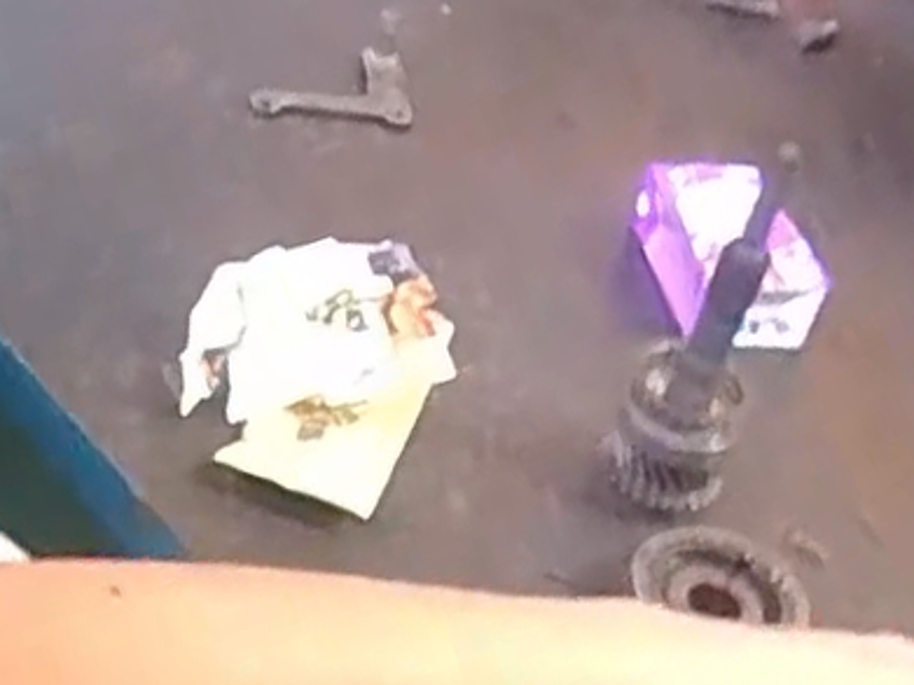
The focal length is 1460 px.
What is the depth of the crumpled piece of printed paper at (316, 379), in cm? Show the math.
Opposite edges: (335, 239), (335, 511)
Real size ≈ 12.1 cm
Size in pixels = 511 − 239 = 272 px
Depth = focal length × real size ÷ size in pixels = 1460 × 12.1 ÷ 272 = 64.9 cm
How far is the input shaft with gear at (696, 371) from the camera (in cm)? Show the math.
Opposite edges: (778, 149), (687, 513)
Real size ≈ 15.5 cm
Size in pixels = √((778 − 687)² + (513 − 149)²) = 375 px
Depth = focal length × real size ÷ size in pixels = 1460 × 15.5 ÷ 375 = 60.3 cm
